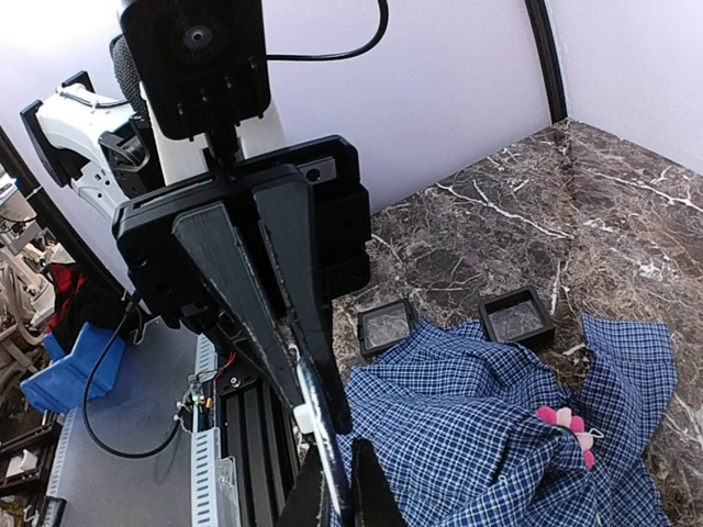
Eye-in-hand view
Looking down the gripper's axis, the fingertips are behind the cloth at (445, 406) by 0.112 meters.
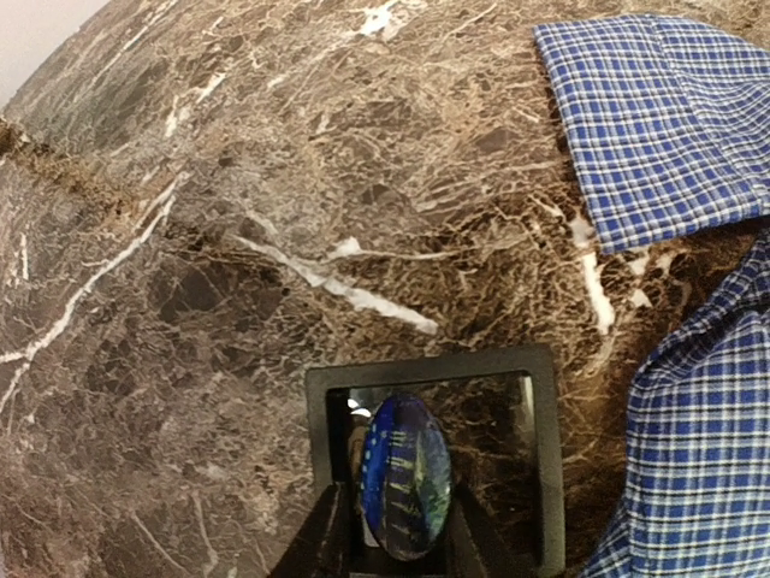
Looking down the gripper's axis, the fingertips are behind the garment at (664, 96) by 0.068 meters.
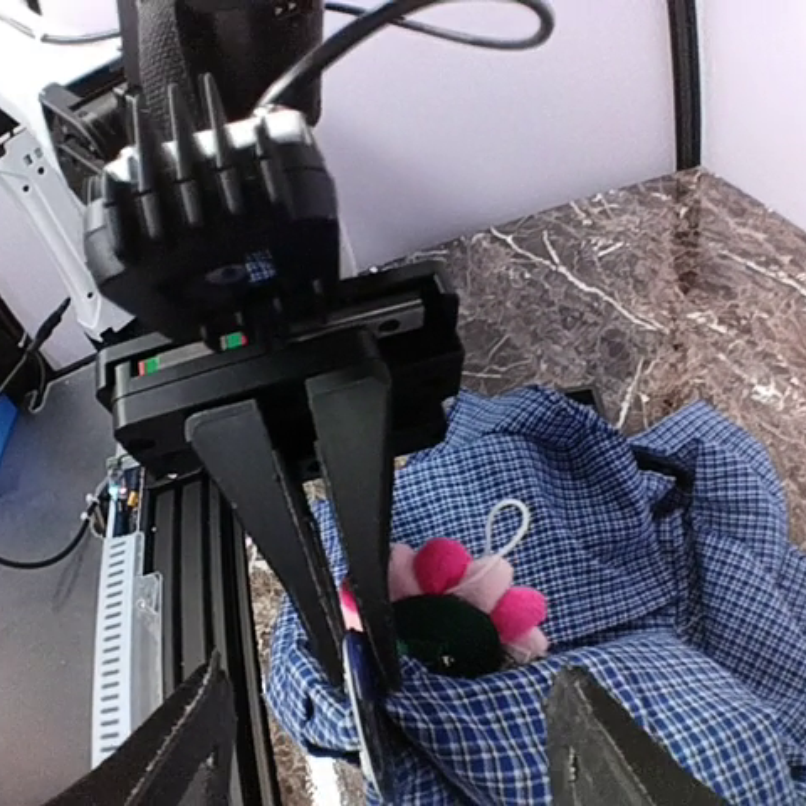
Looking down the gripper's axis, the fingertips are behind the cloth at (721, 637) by 0.130 meters.
